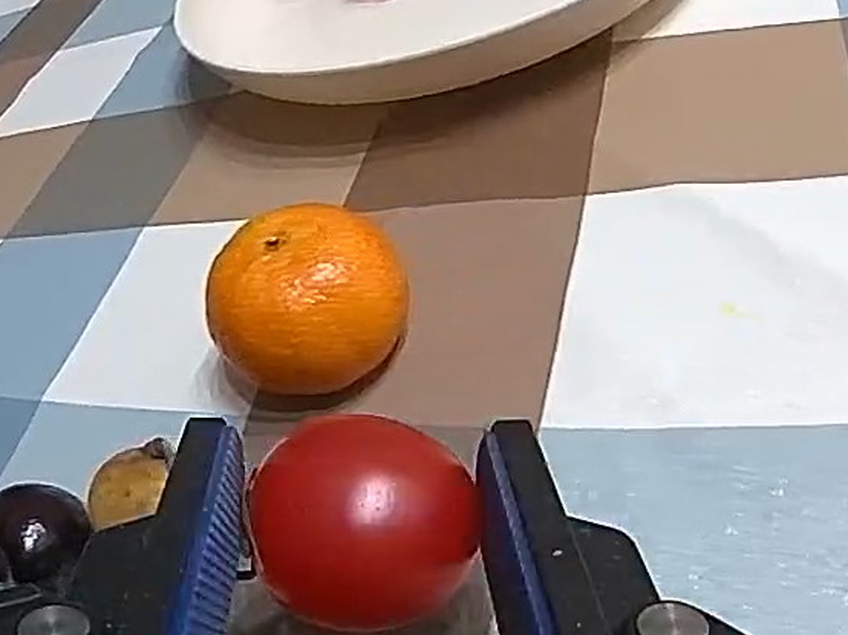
If a grayscale depth render shows close things white and distant things black, which would be whiter, the orange at (308, 286) or the red tomato at (368, 521)?
the red tomato
First claim: the red tomato at (368, 521) is not nearer the camera than the orange at (308, 286). Second claim: the orange at (308, 286) is not nearer the camera than the red tomato at (368, 521). Which is mistaken, the first claim or the second claim?
the first claim
